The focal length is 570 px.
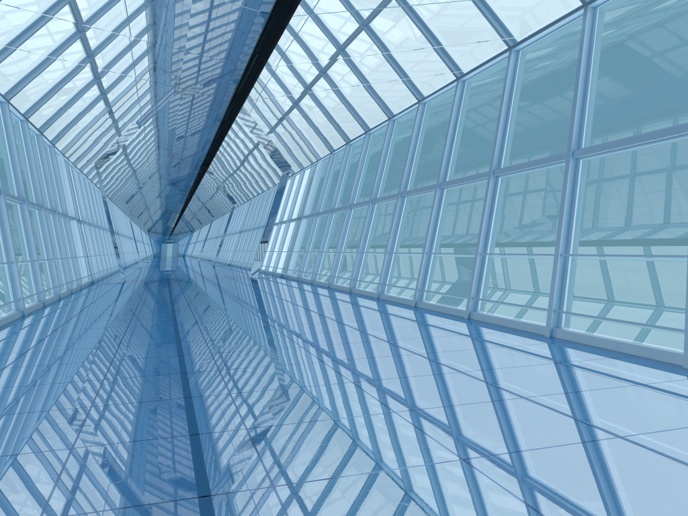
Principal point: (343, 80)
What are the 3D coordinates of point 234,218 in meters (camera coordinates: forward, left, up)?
(40.42, 7.81, -9.76)

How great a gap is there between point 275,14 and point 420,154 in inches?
1203

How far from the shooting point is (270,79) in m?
8.83

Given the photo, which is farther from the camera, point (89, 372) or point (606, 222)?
point (606, 222)

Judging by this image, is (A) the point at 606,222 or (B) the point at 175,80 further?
(A) the point at 606,222

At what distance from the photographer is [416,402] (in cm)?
411

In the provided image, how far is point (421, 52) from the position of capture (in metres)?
9.19

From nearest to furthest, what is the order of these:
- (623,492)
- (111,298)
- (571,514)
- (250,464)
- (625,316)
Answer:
1. (571,514)
2. (623,492)
3. (250,464)
4. (111,298)
5. (625,316)

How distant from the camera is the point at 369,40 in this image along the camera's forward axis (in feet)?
25.8

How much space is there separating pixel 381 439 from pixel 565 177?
506 cm

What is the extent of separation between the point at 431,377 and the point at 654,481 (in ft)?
7.82

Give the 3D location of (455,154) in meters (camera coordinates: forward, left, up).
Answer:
(37.56, -7.39, -4.89)

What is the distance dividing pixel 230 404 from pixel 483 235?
5837mm

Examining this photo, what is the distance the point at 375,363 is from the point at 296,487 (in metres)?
2.98

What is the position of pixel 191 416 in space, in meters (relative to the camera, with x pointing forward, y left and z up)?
(3.89, 1.04, -2.30)

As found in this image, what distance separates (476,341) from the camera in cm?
661

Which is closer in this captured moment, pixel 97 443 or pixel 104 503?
pixel 104 503

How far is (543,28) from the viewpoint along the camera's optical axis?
9329 mm

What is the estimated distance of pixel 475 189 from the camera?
3703 centimetres

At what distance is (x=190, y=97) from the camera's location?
10.1 m

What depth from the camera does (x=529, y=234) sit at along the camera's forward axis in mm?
38676

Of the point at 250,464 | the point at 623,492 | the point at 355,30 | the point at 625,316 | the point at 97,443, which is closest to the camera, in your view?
the point at 623,492

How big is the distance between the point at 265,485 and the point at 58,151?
1929 cm
